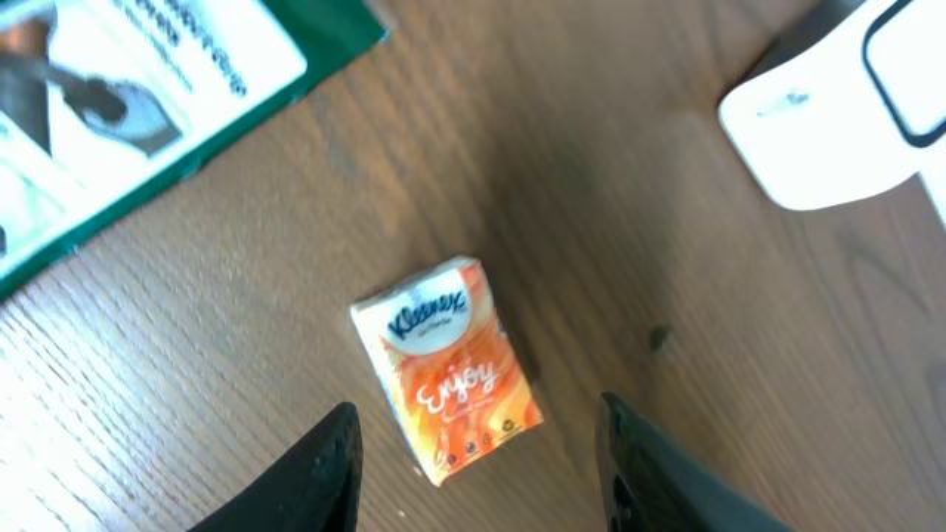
**Question:** Along the approach vector, what's the offset from the TCP to the packet at (432, 333)?
**Answer:** 3.1 in

**Question:** Is the packet at (432, 333) right of the gripper or left of it?
**Answer:** Left

